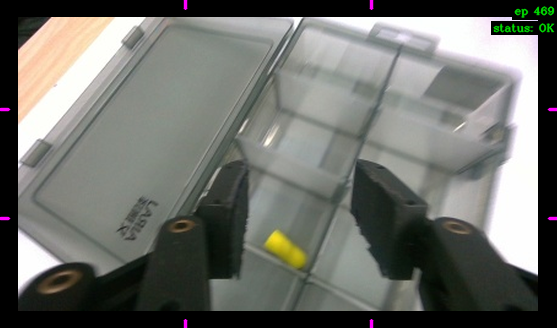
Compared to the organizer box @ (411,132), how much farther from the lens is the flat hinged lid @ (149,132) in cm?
4.3cm
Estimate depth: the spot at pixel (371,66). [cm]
18.3cm
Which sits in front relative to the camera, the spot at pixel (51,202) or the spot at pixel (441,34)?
the spot at pixel (51,202)
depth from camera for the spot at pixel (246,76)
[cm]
20.7cm
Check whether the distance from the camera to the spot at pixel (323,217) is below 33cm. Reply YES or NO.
YES
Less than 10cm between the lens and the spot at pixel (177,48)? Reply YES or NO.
NO
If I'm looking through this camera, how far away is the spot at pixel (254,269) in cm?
15.9cm
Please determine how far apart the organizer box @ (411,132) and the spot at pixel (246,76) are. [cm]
12.5cm
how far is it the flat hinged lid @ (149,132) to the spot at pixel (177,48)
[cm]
8.0cm
